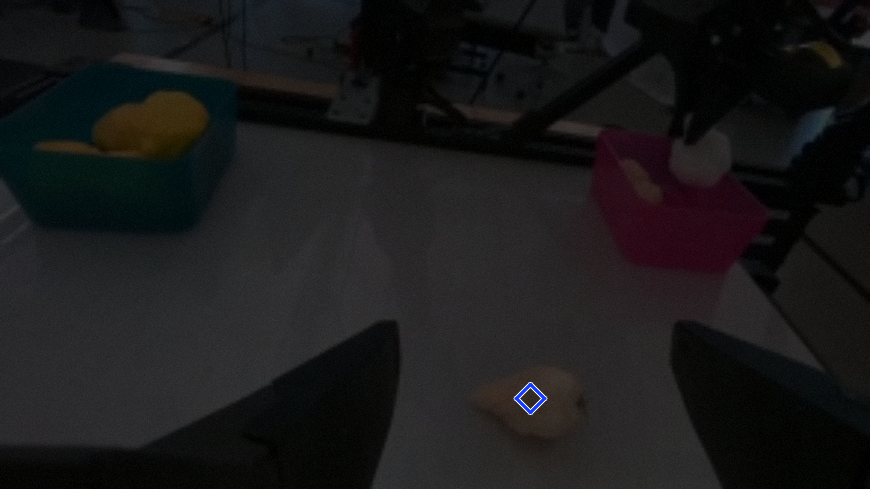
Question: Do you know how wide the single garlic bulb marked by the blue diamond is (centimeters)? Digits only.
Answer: 3.9

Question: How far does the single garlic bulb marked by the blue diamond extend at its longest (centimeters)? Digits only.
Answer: 7.0

